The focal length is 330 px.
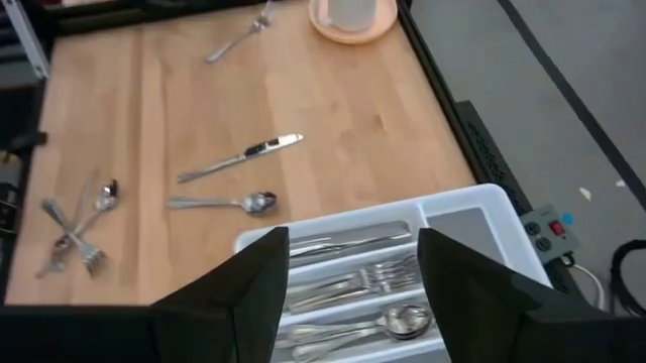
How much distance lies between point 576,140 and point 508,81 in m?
0.45

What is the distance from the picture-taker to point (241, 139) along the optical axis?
56.9 cm

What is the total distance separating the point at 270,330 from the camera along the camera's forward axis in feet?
0.27

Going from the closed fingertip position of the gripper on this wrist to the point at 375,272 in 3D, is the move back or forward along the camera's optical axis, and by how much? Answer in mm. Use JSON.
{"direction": "forward", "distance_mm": 327}

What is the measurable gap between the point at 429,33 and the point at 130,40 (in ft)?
5.47

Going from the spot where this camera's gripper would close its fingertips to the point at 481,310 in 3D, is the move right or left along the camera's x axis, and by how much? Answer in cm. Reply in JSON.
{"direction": "right", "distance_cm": 2.4}

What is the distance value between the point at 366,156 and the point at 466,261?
474 millimetres

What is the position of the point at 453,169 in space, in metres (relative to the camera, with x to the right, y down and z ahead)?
(0.211, -0.021, 0.534)

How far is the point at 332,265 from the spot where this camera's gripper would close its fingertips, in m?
0.34

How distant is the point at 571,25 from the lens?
6.216ft

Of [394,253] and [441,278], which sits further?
[394,253]

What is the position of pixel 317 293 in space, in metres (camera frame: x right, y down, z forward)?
(-0.010, 0.149, 0.437)

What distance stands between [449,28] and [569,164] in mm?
996

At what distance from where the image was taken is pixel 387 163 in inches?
21.35

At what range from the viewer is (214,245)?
1.601ft

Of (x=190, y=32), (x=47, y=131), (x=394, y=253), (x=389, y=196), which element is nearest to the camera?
(x=394, y=253)

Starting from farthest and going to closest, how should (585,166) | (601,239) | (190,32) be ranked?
(585,166) > (601,239) > (190,32)

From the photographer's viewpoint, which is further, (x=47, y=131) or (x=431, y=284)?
(x=47, y=131)

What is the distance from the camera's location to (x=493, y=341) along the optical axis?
0.07m

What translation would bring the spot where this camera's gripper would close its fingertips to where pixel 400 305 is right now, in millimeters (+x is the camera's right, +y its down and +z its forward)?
(85, 137, 305)

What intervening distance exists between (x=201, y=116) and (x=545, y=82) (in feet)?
6.02

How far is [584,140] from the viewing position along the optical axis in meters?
1.56

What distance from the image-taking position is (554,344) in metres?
0.05

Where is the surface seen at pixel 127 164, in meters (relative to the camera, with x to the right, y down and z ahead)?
(-0.337, -0.031, 0.551)

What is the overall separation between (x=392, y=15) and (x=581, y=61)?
172.0cm

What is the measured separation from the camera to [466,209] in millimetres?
492
